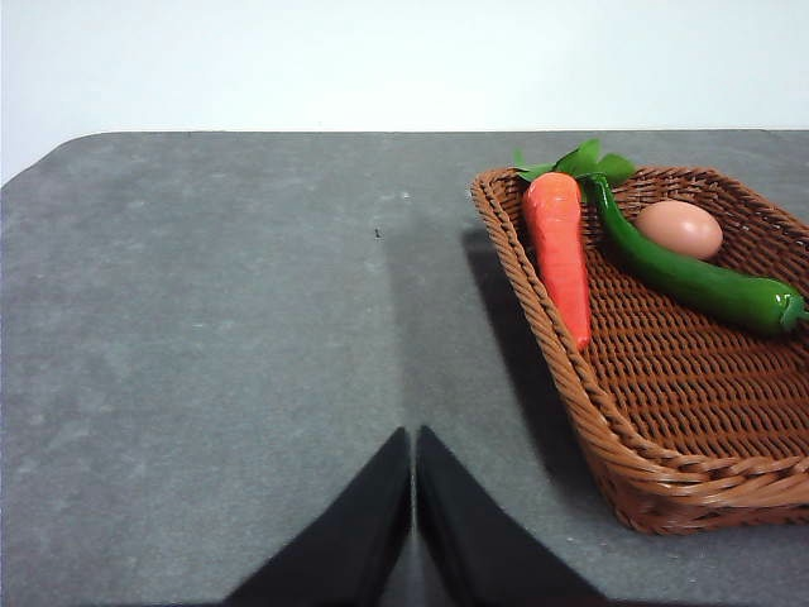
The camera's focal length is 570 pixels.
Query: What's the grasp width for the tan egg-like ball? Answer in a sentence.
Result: The width across the tan egg-like ball works out to 56 millimetres.
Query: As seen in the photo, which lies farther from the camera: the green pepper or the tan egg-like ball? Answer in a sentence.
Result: Comparing how far the green pepper and the tan egg-like ball are from the camera, the farther is the tan egg-like ball.
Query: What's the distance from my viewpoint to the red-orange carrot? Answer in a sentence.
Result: The distance between the lens and the red-orange carrot is 373 millimetres.
